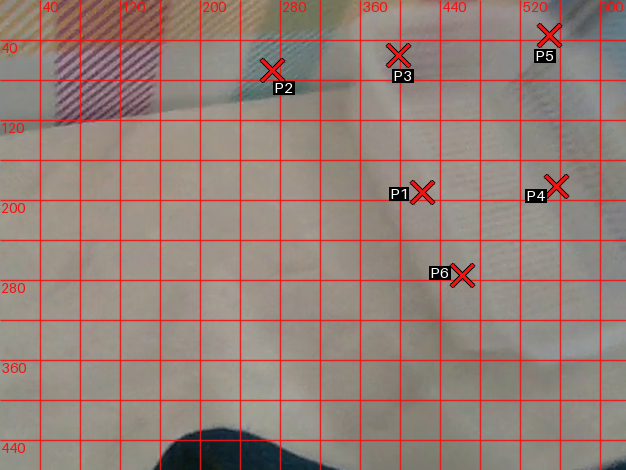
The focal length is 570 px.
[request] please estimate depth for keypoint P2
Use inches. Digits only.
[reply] 22.9
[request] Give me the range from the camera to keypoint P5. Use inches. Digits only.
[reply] 25.5
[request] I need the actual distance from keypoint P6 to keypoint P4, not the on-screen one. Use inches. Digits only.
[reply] 10.0
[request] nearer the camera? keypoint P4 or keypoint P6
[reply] keypoint P6
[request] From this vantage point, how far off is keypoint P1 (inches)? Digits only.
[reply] 19.4
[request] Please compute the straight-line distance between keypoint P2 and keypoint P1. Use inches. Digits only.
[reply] 8.0
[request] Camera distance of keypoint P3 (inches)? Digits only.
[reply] 24.2
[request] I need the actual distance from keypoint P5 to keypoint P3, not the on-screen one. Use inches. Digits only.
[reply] 6.6
